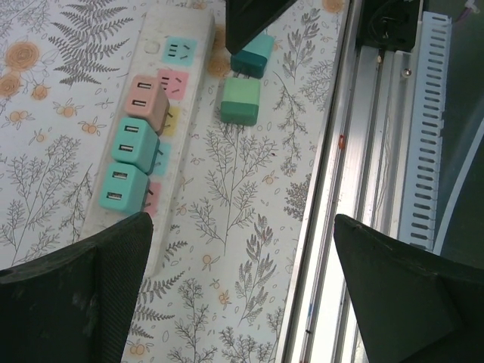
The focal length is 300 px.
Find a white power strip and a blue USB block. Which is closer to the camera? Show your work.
White power strip: pixel (169, 26), depth ≈ 33.4 cm
Blue USB block: pixel (134, 147), depth ≈ 25.3 cm
Comparison: 25.3 < 33.4
Closer: blue USB block
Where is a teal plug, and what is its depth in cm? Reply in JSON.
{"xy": [249, 62], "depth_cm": 33.3}
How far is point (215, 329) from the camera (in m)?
0.29
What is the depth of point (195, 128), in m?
0.34
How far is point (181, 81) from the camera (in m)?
0.32
